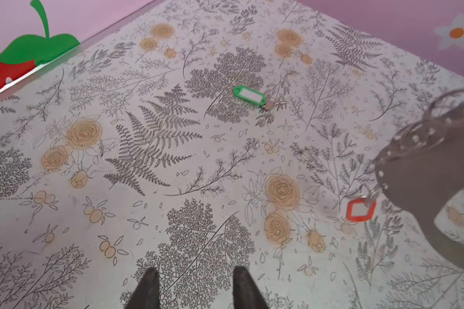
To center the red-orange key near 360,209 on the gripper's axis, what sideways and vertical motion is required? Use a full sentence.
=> The alignment correction needed for the red-orange key near 360,209 in the end effector's frame is 183 mm right and 109 mm down.
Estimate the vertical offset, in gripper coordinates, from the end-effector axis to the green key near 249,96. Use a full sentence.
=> In gripper coordinates, the vertical correction needed to align with the green key near 249,96 is 29 mm down.
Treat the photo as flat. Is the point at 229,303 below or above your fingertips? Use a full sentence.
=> In the photo, the point at 229,303 is below the fingertips.
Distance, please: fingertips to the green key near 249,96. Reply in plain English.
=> Distance from the fingertips to the green key near 249,96: 291 mm.
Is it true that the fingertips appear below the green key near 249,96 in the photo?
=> Yes.
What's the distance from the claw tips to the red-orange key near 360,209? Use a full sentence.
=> Distance from the claw tips to the red-orange key near 360,209 is estimated at 263 mm.
